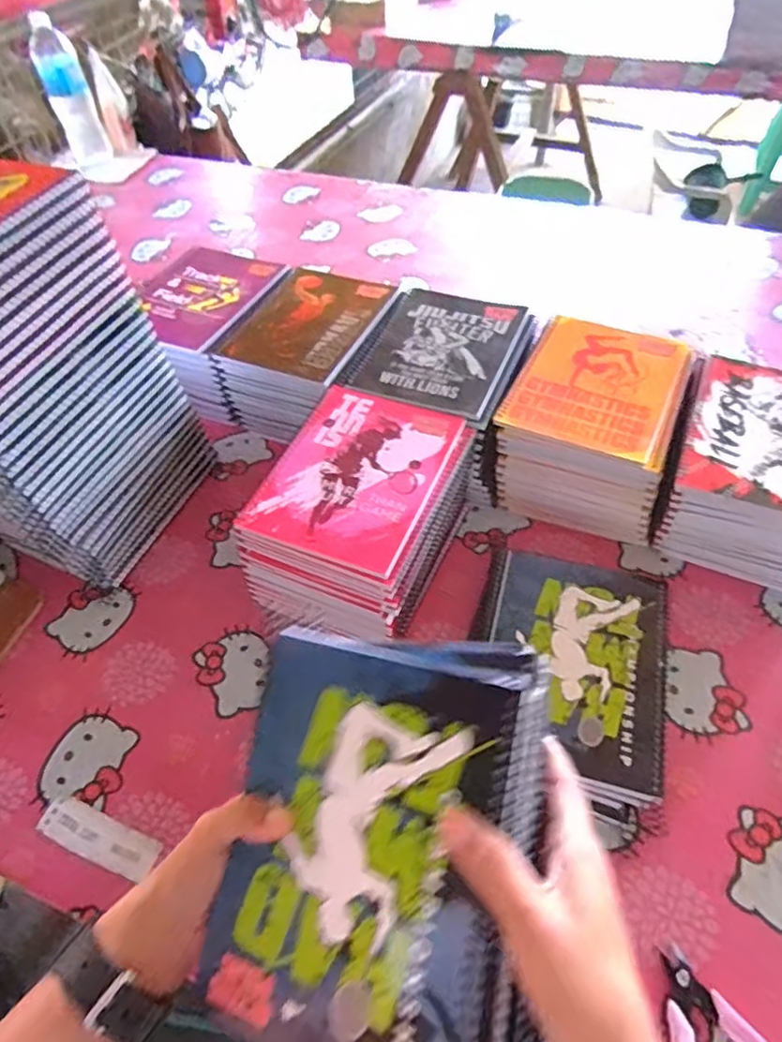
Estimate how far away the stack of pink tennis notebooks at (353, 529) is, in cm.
60.4
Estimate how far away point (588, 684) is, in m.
0.52
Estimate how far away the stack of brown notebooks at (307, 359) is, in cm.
75.9
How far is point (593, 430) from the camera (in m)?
0.61
